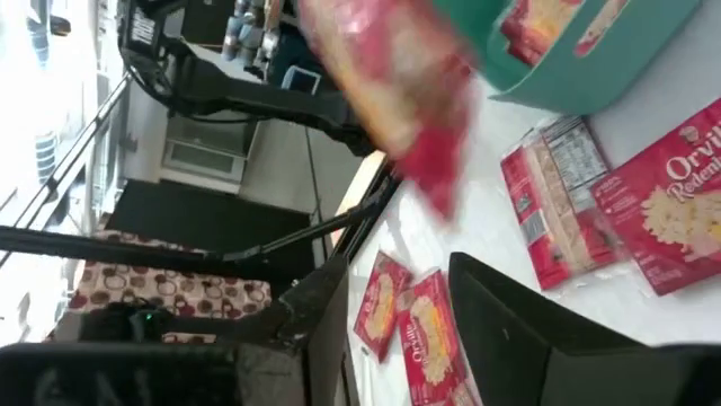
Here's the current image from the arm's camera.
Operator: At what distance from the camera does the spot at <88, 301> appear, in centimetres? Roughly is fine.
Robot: 223 cm.
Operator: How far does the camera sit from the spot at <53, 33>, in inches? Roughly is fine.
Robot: 140 in.
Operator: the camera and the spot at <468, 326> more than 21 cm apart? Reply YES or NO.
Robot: NO.
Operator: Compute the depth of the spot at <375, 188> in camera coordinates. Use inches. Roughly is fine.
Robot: 28 in.
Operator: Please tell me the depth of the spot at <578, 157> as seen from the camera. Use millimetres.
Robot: 350 mm.
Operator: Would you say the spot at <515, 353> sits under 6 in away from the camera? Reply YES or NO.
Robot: YES.
